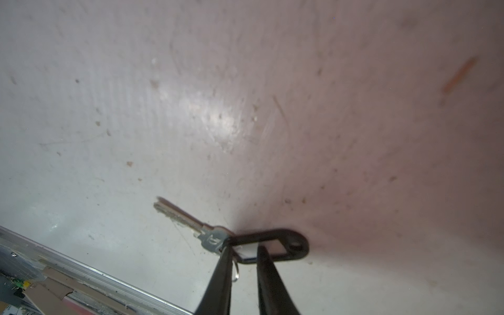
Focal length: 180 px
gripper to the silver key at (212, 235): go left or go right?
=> Left
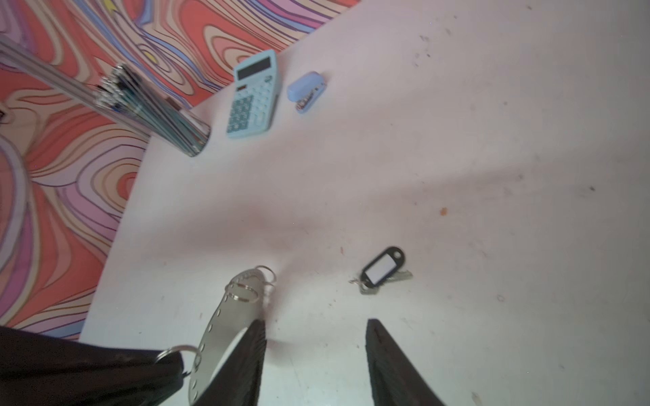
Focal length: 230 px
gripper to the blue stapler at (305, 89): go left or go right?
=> Left
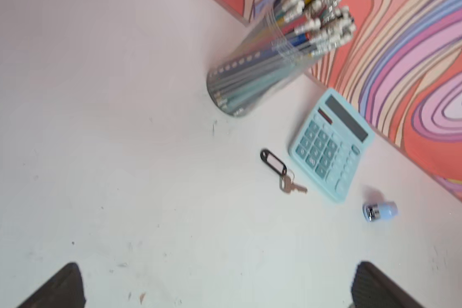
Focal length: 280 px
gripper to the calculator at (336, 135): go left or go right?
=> Right
